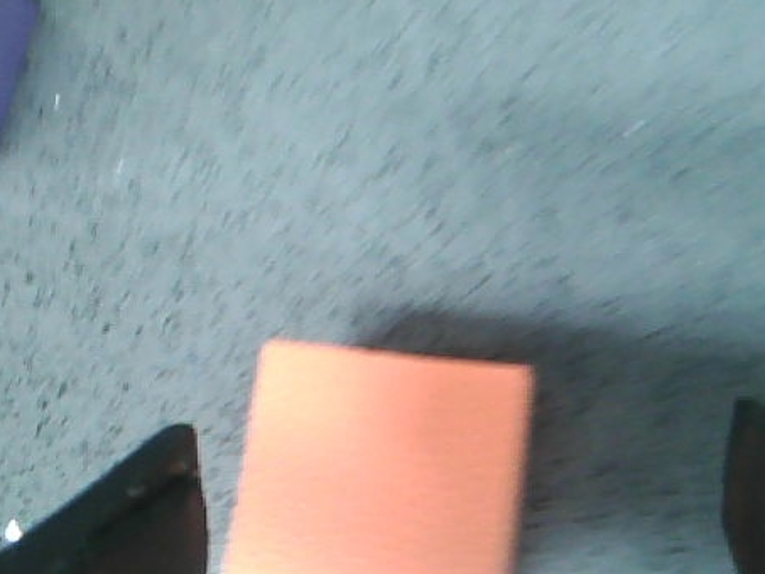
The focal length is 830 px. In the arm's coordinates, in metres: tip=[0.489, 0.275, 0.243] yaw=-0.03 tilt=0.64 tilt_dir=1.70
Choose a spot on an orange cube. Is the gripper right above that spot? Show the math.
Orange cube: pixel (380, 490)
Going straight down, the gripper lands at: (504, 477)
Error right in the image ≈ -0.026 m
Error up in the image ≈ -0.002 m
Image right, in the arm's axes = (cos(yaw), sin(yaw)) = (cos(-0.03), sin(-0.03)) = (1.000, -0.030)
Image up, in the arm's axes = (-sin(yaw), cos(yaw)) = (0.030, 1.000)
Move = error right * image right + error up * image up = -0.026 * (1.000, -0.030) + (-0.002) * (0.030, 1.000) = (-0.026, -0.001) m
Goal = tip + move = (0.489, 0.275) + (-0.026, -0.001) = (0.463, 0.274) m
Length of the move = sqrt((-0.026)^2 + (-0.001)^2) = 0.026 m
Lined up (within 0.02 m)? 0.026 >= 0.02, so no
